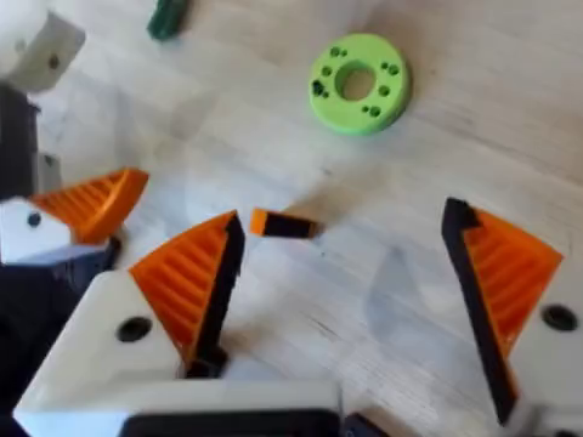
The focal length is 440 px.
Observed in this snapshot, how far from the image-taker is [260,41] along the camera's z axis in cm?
47.2

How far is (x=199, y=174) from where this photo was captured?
475 millimetres

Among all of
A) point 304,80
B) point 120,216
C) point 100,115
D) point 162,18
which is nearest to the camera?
point 120,216

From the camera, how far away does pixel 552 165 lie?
33.5cm

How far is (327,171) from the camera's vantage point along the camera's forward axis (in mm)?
416

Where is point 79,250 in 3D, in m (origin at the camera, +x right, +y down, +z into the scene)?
(-0.134, 0.020, 0.297)

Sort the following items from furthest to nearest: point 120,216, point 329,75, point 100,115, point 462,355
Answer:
point 100,115 > point 329,75 > point 462,355 > point 120,216

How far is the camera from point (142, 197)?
0.502 meters

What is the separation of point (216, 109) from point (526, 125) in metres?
0.304

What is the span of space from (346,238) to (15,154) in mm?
260

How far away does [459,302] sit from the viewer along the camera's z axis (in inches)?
13.75

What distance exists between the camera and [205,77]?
494 mm

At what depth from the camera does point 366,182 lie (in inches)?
15.68

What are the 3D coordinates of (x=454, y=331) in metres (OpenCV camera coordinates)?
(0.131, 0.091, 0.347)

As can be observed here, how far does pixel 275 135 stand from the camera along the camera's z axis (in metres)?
0.445

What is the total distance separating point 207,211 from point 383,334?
0.703ft

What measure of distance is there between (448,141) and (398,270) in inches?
4.69

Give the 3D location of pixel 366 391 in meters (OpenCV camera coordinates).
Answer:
(0.063, 0.145, 0.370)

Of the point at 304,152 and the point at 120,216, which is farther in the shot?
the point at 304,152

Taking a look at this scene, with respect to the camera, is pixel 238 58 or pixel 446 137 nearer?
pixel 446 137

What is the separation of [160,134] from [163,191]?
0.066 m

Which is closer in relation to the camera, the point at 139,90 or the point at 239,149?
the point at 239,149

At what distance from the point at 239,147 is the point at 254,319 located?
17.3 centimetres
